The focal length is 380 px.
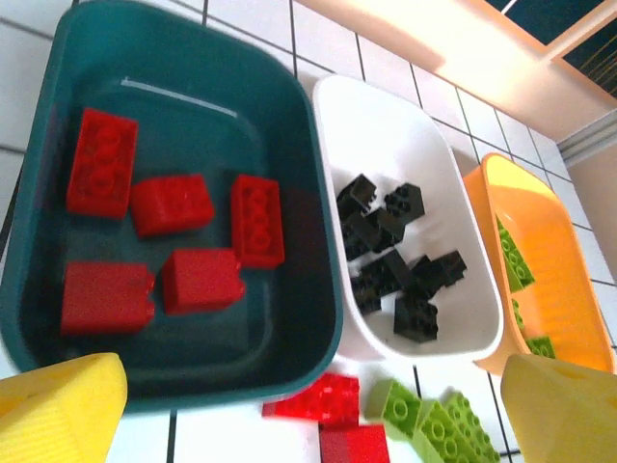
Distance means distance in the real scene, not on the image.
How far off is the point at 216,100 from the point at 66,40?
0.399 feet

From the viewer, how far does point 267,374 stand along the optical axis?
0.236 meters

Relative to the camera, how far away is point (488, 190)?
1.248 ft

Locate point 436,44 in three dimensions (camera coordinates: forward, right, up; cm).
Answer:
(54.1, 18.5, 27.0)

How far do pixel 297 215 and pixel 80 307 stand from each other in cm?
14.6

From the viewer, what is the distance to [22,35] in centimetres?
26.2

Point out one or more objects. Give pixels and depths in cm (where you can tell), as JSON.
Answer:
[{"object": "orange plastic tray", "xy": [501, 206]}, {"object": "dark teal plastic tray", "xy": [184, 126], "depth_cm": 29.7}, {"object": "white plastic tray", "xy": [386, 126], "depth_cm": 38.9}]

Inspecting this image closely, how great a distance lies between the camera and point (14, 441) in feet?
0.198

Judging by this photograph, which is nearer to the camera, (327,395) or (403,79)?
(327,395)

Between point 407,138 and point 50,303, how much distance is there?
338 mm

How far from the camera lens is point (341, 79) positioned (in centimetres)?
32.9

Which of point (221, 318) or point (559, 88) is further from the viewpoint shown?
point (559, 88)

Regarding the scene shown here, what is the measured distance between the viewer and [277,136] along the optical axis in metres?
0.314

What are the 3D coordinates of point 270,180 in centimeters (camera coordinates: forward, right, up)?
(28.9, -2.7, 4.0)

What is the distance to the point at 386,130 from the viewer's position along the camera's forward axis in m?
0.393

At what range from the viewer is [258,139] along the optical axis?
326 mm

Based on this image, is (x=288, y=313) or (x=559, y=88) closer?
(x=288, y=313)

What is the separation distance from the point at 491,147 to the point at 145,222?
0.529m
